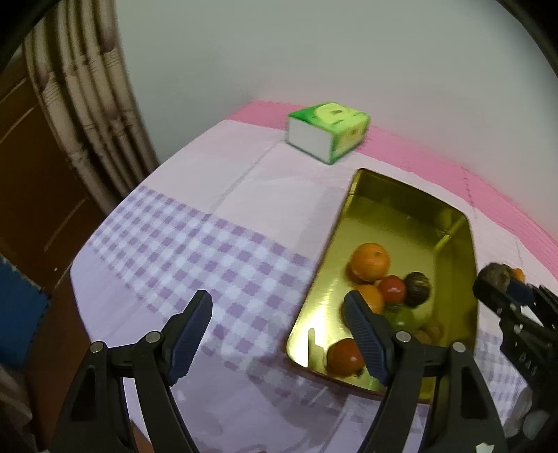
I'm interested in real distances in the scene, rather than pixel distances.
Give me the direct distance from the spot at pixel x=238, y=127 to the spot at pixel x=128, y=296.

37.9 centimetres.

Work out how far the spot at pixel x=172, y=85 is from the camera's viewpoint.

56.6 centimetres.

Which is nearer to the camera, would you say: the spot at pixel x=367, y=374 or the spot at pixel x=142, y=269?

The spot at pixel x=367, y=374.

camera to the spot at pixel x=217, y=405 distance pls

14.3 centimetres.

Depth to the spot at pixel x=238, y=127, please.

41.0 centimetres.

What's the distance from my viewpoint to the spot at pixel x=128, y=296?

19.9 centimetres.

